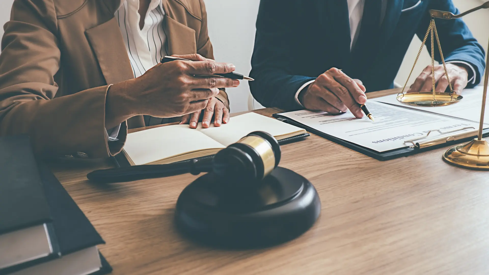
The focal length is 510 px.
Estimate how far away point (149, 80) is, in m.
0.65
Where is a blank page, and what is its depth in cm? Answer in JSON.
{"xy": [248, 127], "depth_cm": 74.1}
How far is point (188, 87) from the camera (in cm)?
64.8
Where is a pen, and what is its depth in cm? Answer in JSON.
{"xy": [223, 74], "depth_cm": 66.0}
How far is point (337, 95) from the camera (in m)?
0.81
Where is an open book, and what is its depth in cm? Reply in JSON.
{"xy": [198, 139], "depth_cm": 67.1}
